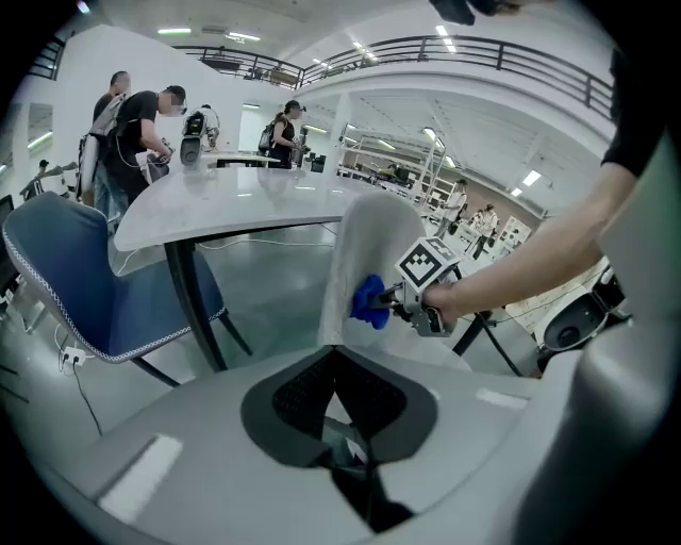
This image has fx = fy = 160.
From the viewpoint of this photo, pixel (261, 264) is 121 cm away.
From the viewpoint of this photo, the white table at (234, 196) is 24 cm away.
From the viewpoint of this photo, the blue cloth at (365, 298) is 34 cm away.
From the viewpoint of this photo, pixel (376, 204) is 27 cm away.
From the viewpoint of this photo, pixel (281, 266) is 125 cm away.
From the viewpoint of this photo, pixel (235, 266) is 112 cm away.
